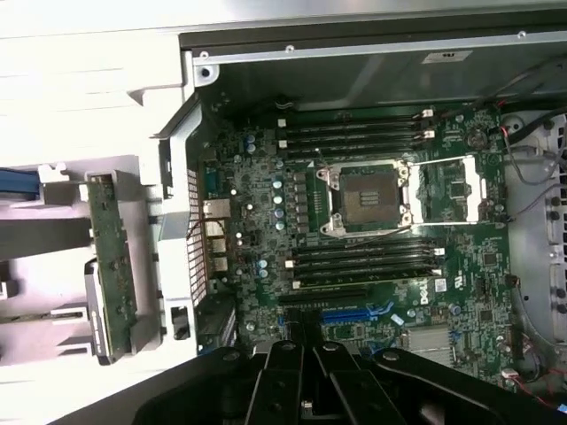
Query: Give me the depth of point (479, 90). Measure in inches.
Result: 12.8 in.
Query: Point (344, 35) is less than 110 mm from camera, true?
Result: No.
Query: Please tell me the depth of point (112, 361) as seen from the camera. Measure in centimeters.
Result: 30.4 cm or so.
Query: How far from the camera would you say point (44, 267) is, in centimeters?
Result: 36.8 cm.
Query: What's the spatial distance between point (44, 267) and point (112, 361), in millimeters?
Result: Around 143 mm.
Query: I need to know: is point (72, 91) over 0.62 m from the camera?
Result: No.
